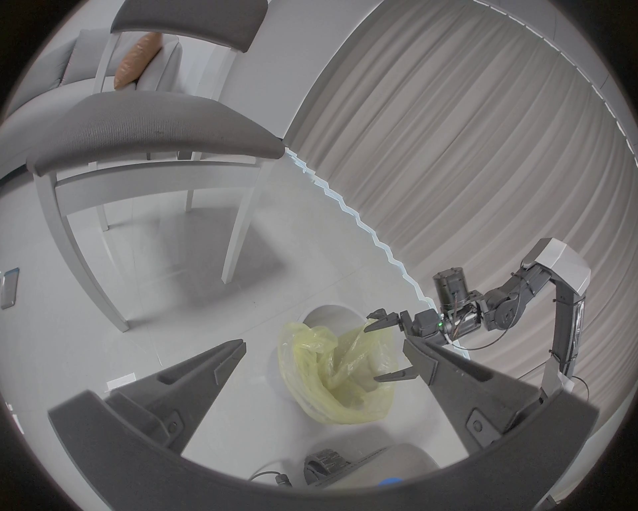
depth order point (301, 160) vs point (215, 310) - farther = point (301, 160)
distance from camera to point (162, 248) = 0.446 m
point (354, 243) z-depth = 1.188 m
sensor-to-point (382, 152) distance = 1.238 m
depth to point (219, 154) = 0.184 m
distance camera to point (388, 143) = 1.196 m
